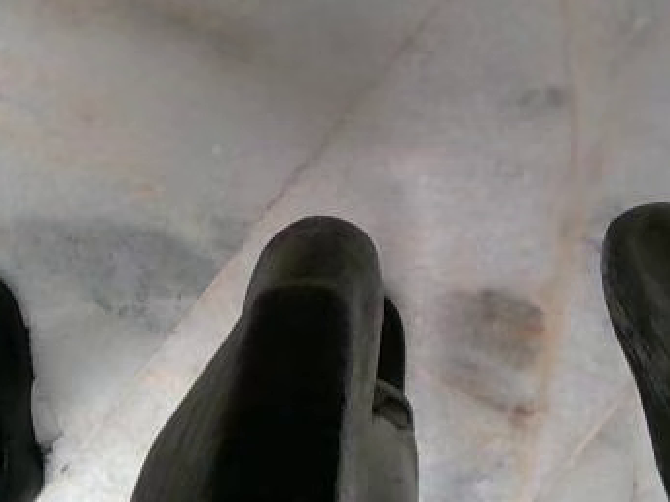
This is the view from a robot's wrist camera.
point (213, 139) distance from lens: 623 mm
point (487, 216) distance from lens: 616 mm
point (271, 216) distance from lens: 626 mm
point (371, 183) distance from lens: 619 mm
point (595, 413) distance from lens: 624 mm
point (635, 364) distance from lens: 89 mm
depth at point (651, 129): 602 mm
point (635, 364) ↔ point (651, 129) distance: 567 mm
